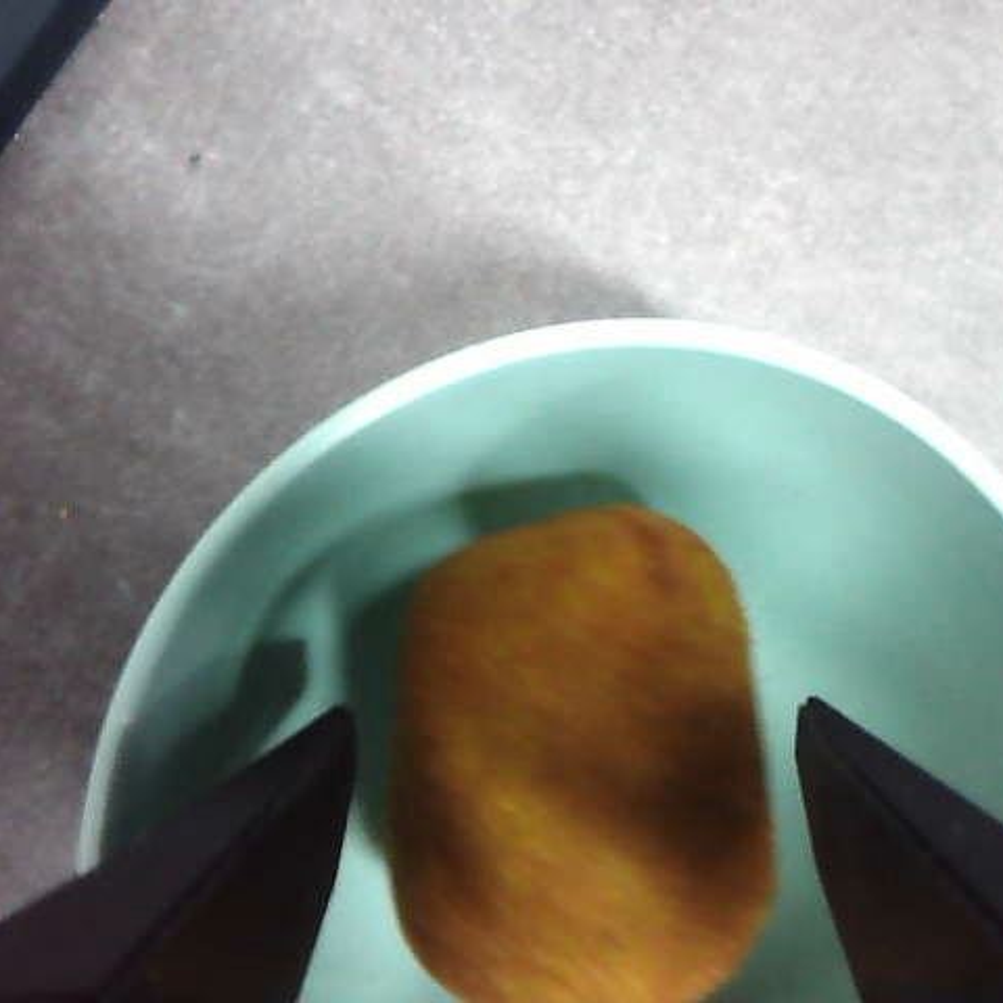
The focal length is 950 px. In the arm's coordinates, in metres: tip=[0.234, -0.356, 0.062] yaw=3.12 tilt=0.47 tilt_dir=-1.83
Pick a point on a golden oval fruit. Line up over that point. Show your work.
Golden oval fruit: pixel (581, 759)
Where the gripper would land: (587, 730)
Gap right in the picture ≈ -0.002 m
Gap up in the picture ≈ -0.002 m
Picture right, in the arm's axes = (cos(yaw), sin(yaw)) = (cos(3.12), sin(3.12)) = (-1.000, 0.022)
Picture up, in the arm's axes = (-sin(yaw), cos(yaw)) = (-0.022, -1.000)
Move = gap right · picture right + gap up · picture up = -0.002 · (-1.000, 0.022) + (-0.002) · (-0.022, -1.000) = (0.002, 0.002) m
New position = tip + move = (0.234, -0.356) + (0.002, 0.002) = (0.236, -0.354) m
Length of the move = √(0.002² + 0.002²) = 0.003 m
Lined up before the move (within 0.02 m)? 0.003 < 0.02, so yes
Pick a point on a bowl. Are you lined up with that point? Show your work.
Bowl: pixel (899, 546)
Where the gripper would land: (587, 730)
Gap right in the picture ≈ 0.044 m
Gap up in the picture ≈ 0.024 m
Picture right, in the arm's axes = (cos(yaw), sin(yaw)) = (cos(3.12), sin(3.12)) = (-1.000, 0.022)
Picture up, in the arm's axes = (-sin(yaw), cos(yaw)) = (-0.022, -1.000)
Move = gap right · picture right + gap up · picture up = 0.044 · (-1.000, 0.022) + 0.024 · (-0.022, -1.000) = (-0.045, -0.023) m
New position = tip + move = (0.234, -0.356) + (-0.045, -0.023) = (0.189, -0.379) m
Length of the move = √((-0.045)² + (-0.023)²) = 0.051 m
Lined up (within 0.02 m)? 0.051 ≥ 0.02, so no
